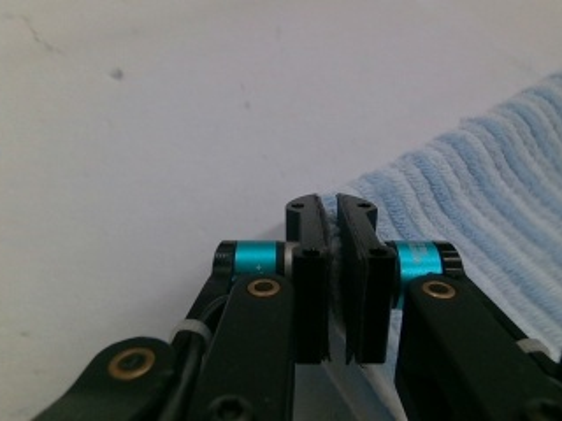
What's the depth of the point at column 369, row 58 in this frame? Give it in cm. It's roughly 19.4 cm from the lens.
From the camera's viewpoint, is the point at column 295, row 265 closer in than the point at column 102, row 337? yes
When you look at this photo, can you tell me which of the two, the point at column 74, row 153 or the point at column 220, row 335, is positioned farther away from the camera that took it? The point at column 74, row 153 lies farther out.
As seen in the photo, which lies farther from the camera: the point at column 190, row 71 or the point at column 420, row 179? Probably the point at column 190, row 71.
